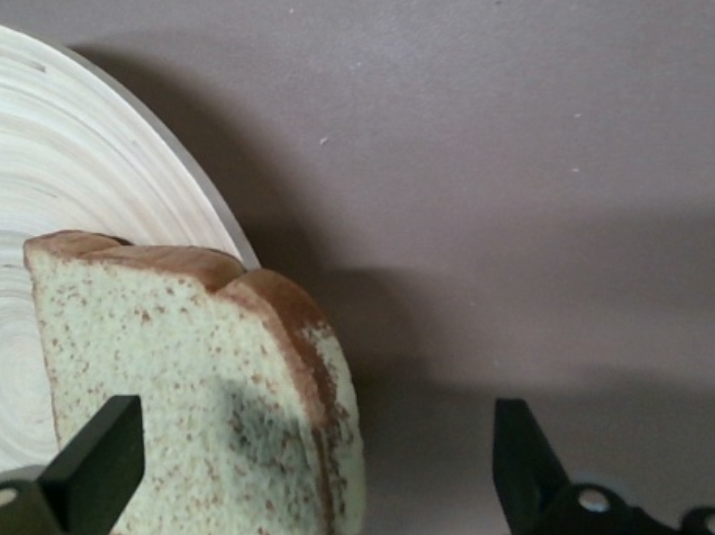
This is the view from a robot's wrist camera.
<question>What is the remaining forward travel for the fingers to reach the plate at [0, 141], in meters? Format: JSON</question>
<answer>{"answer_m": 0.086}</answer>
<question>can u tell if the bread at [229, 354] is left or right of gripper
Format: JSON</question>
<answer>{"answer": "left"}</answer>
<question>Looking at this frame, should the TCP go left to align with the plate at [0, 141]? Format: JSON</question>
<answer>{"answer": true}</answer>
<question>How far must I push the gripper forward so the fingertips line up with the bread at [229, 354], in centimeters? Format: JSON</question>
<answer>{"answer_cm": 1.0}</answer>
